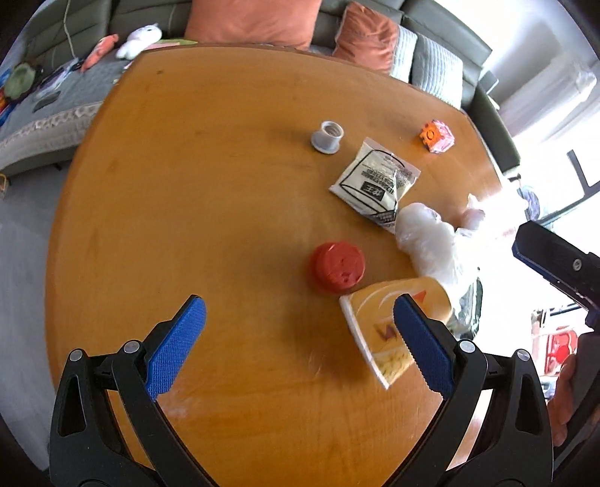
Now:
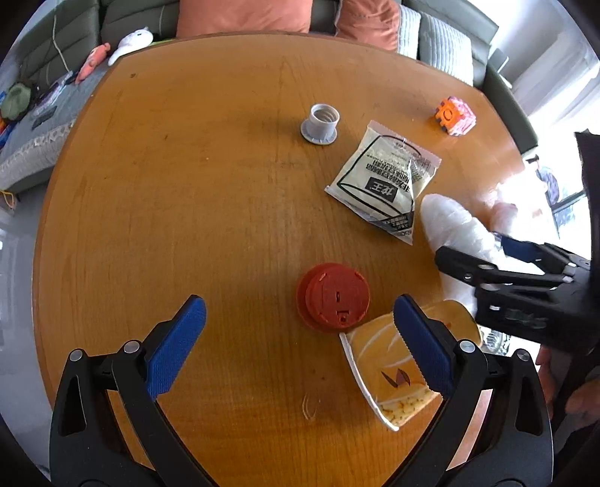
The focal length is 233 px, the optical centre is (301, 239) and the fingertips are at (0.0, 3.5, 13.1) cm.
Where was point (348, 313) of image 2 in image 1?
[349, 276]
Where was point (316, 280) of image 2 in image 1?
[325, 251]
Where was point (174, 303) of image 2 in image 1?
[204, 271]
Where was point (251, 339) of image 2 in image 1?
[269, 301]
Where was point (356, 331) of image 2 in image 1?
[354, 294]
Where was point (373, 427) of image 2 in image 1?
[368, 384]
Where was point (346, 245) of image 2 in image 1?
[345, 231]
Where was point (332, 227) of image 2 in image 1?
[335, 216]
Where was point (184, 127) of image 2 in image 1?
[211, 126]
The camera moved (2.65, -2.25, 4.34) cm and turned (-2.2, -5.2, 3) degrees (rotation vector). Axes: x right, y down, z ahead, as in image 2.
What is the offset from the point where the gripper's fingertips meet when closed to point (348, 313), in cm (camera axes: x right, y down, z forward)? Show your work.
Match in image 1: (349, 276)
Lens distortion: small
With the camera's turn undone = (349, 276) rotated by (2.2, 5.2, -3) degrees = (373, 264)
Shift in y = 264 - 313 = -49 px
Pixels from centre = 264 - 239 = 25 px
Depth = (focal length × move down - pixels from centre × move ahead) / shift = (233 × (-2.25) - 25 × 4.34) / (-49) = (-524.25 - 108.5) / (-49) = -632.75 / (-49) = 12.9 cm
Right of the camera ≈ 2.7 cm
Down from the camera ≈ 4.3 cm
Offset = (right, down, depth) - fingertips = (2.7, 4.3, 12.9) - (0.0, 3.5, 13.1) = (2.7, 0.8, -0.2) cm
If I closed now, would that point be between the fingertips? maybe
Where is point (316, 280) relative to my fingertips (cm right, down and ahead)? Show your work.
Match in image 1: (325, 251)
Lens distortion: small
With the camera's turn undone = (325, 251) rotated by (2.2, 5.2, -3) degrees = (347, 240)
Shift in y = 240 - 280 = -40 px
Pixels from centre = 240 - 239 = 1 px
Depth = (focal length × move down - pixels from centre × move ahead) / shift = (233 × (-2.25) - 1 × 4.34) / (-40) = (-524.25 - 4.34) / (-40) = -528.59 / (-40) = 13.2 cm
Right of the camera = (x - centre x) × depth / focal length = (316 - 301) × 13.2 / 233 = 0.8 cm
Down from the camera = (y - centre y) × depth / focal length = (280 - 239) × 13.2 / 233 = 2.3 cm
Offset = (right, down, depth) - fingertips = (0.8, 2.3, 13.2) - (0.0, 3.5, 13.1) = (0.8, -1.2, 0.1) cm
If I closed now, would that point be between the fingertips? maybe
